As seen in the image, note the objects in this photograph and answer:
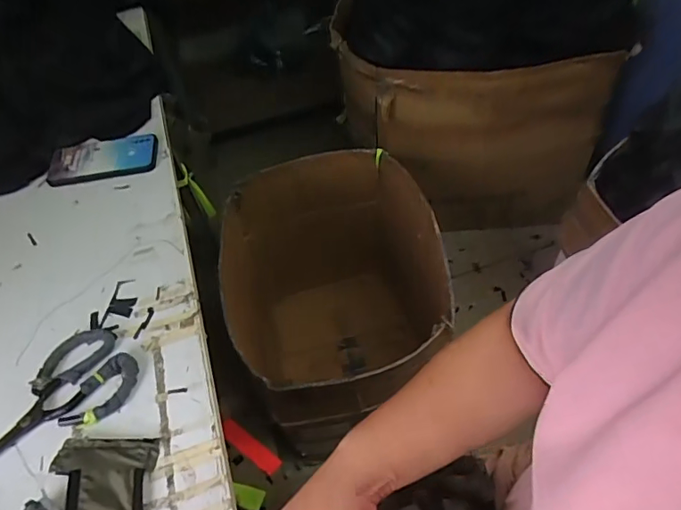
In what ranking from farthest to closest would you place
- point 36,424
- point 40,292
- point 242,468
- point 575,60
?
point 575,60
point 242,468
point 40,292
point 36,424

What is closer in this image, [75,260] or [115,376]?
[115,376]

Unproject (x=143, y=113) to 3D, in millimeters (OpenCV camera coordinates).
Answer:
(-327, -235, 836)

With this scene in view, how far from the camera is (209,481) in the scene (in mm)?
500

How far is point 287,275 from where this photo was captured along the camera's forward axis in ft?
4.277

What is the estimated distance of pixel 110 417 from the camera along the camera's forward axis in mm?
536

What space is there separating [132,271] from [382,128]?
2.516ft

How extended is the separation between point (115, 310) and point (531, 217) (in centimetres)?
123.8

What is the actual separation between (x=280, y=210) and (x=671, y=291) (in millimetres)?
982

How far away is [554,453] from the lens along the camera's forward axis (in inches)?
12.18

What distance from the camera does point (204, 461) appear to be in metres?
0.512

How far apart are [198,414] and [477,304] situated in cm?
106.1

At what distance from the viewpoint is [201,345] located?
0.589 metres

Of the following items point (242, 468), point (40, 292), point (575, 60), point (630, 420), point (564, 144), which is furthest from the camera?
point (564, 144)

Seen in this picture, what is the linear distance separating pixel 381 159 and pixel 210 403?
70.1 centimetres

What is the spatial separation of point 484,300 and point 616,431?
1.213 m

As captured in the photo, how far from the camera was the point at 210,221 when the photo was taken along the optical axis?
1.129m

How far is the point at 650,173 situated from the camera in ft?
2.958

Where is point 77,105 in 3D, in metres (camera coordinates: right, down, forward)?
(-0.428, -0.243, 0.818)

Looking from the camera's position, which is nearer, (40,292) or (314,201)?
(40,292)

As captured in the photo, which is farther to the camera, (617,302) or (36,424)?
(36,424)

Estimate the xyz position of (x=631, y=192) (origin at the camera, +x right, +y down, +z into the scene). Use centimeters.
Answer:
(51.3, -11.1, 88.7)

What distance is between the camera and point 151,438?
52.4 centimetres
